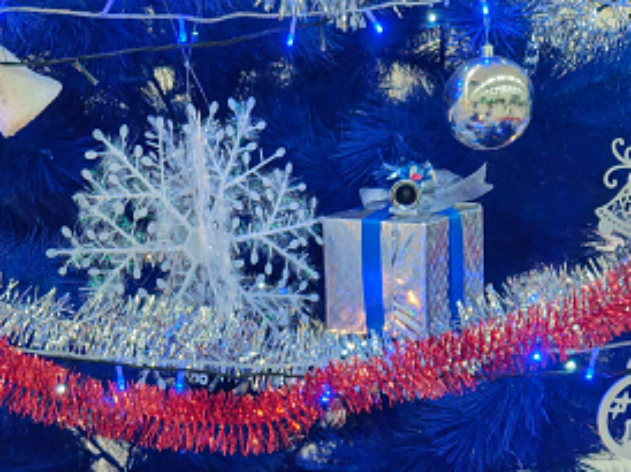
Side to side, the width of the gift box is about 0.09 meters.
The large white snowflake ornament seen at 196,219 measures 0.18 meters across.
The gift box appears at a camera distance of 1.43 meters.
